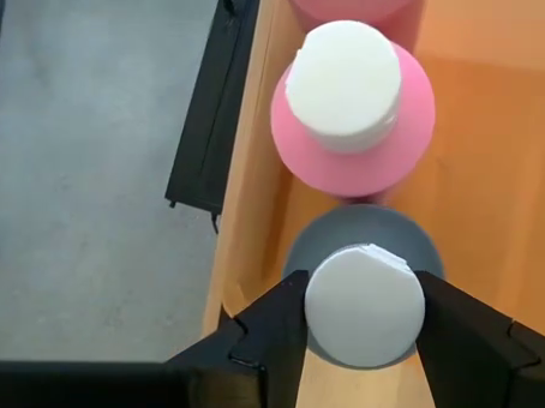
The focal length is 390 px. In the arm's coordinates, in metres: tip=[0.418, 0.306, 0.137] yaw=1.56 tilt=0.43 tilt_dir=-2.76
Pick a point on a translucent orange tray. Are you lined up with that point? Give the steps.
Translucent orange tray: pixel (537, 180)
Spot straight below the gripper: (358, 287)
Error right in the image ≈ 0.094 m
Error up in the image ≈ 0.049 m
Image right, in the arm's axes = (cos(yaw), sin(yaw)) = (cos(1.56), sin(1.56)) = (0.011, 1.000)
Image up, in the arm's axes = (-sin(yaw), cos(yaw)) = (-1.000, 0.011)
Move = error right * image right + error up * image up = 0.094 * (0.011, 1.000) + 0.049 * (-1.000, 0.011) = (-0.048, 0.095) m
New position = tip + move = (0.418, 0.306) + (-0.048, 0.095) = (0.370, 0.401) m
Distance to move = sqrt((-0.048)^2 + 0.095^2) = 0.106 m
Lined up (within 0.02 m)? 0.106 >= 0.02, so no
